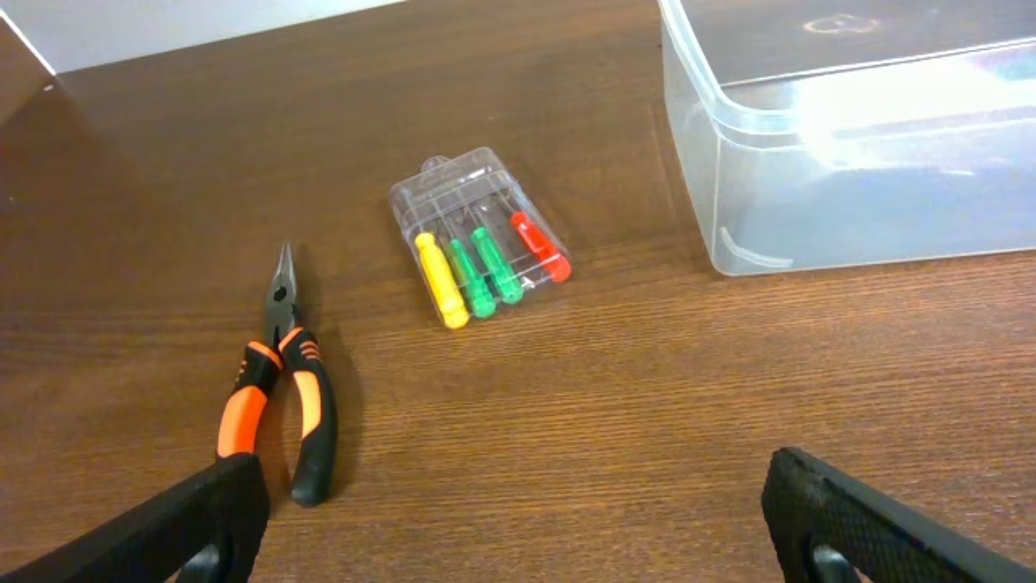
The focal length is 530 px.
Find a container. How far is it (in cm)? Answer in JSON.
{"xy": [806, 130], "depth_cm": 18.0}
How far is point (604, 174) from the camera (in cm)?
32.1
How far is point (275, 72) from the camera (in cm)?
49.8
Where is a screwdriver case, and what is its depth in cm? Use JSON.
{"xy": [491, 253], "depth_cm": 28.2}
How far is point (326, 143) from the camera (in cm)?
40.1
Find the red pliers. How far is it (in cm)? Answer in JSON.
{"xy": [288, 347], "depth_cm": 25.8}
